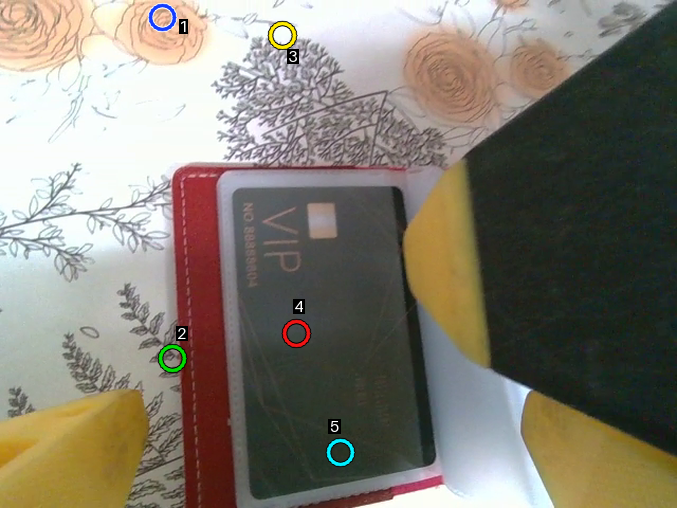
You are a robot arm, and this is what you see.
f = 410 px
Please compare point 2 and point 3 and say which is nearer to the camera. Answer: point 2
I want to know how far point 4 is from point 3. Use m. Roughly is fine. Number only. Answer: 0.11
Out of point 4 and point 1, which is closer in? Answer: point 4
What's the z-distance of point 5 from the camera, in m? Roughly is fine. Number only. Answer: 0.11
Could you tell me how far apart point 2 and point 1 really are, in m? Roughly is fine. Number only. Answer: 0.11
